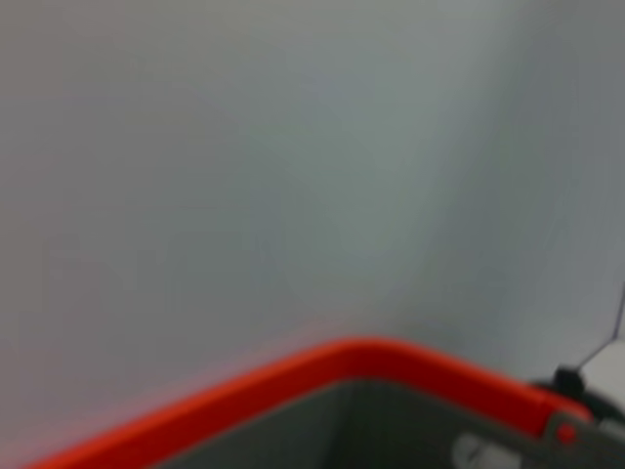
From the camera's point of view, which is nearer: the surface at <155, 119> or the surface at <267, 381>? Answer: The surface at <155, 119>
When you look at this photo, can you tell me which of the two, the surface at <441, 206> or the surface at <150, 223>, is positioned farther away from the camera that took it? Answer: The surface at <441, 206>
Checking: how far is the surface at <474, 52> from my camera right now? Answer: 0.373 meters
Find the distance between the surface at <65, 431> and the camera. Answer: 0.255 meters
